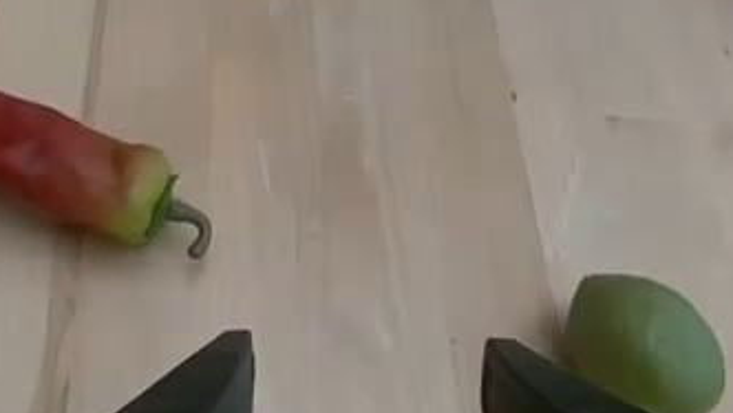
Depth-wise, how much farther is the spot at (x=398, y=228) than the spot at (x=45, y=268)? No need to be exact.
=> 47 mm
Where along the depth axis is the spot at (x=347, y=217), counting from the camera? No need to be exact.
=> 292 mm
Find the distance between the spot at (x=537, y=316) and the camera. No need to be exact.
=> 293 mm
Depth reading at the spot at (x=91, y=217)? No need to be exact.
=> 236 mm
how far away is the spot at (x=356, y=100) from the camera in this shot
No need to be exact.
=> 321 mm
distance the spot at (x=347, y=217) and the spot at (x=398, y=228)
No need to be exact.
=> 21 mm
Could you work out the distance between the spot at (x=45, y=268) and the spot at (x=603, y=122)? No need to be exact.
=> 258 mm
how far away is the spot at (x=603, y=122) from the camera in this shot
No need to be exact.
=> 353 mm
